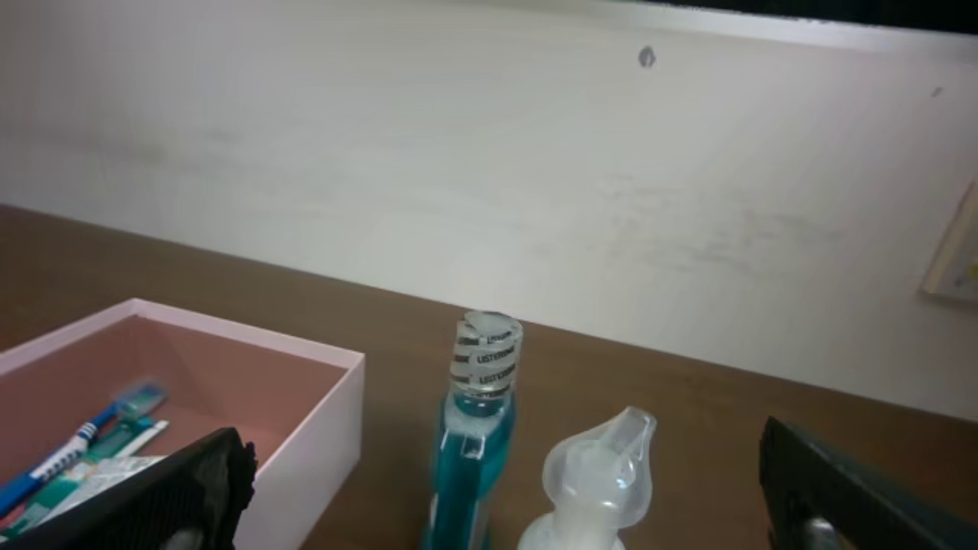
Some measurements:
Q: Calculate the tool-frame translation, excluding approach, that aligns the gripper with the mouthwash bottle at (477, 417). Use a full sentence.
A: The sideways and vertical offset from the gripper's axis to the mouthwash bottle at (477, 417) is 0.4 cm to the left and 8.6 cm down.
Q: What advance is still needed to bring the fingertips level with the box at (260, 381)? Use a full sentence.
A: Along the gripper's pointing direction, the box at (260, 381) lies ahead of the fingertips by 23.2 cm.
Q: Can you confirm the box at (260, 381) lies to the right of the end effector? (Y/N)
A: N.
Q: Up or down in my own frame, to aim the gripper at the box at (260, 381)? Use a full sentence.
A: For pointing at the box at (260, 381), the required vertical shift in the gripper's own frame is down.
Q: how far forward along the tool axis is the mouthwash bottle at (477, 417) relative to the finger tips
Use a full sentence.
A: The along-axis distance from the fingertips to the mouthwash bottle at (477, 417) works out to 11.1 cm.
